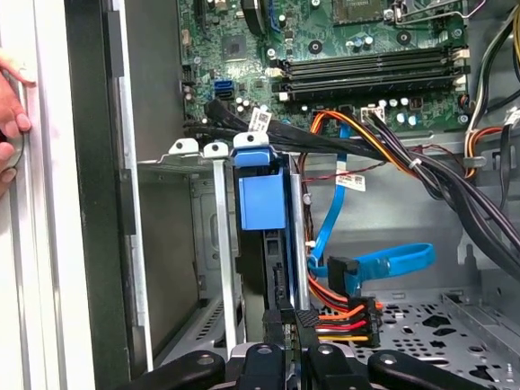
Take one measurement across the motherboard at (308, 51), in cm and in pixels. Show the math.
Real size ≈ 24.1 cm
Endpoints: (181, 51), (468, 51)
Size in the image = 468 - 181 = 287 px
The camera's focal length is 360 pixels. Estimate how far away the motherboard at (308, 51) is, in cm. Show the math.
Depth = focal length * real size / size in the image = 360 * 24.1 / 287 = 30.2 cm
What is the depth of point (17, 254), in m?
0.363
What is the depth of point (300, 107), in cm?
31.0
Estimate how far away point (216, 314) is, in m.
0.283
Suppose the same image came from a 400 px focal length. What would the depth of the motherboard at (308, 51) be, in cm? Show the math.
Depth = focal length * real size / size in the image = 400 * 24.1 / 287 = 33.6 cm
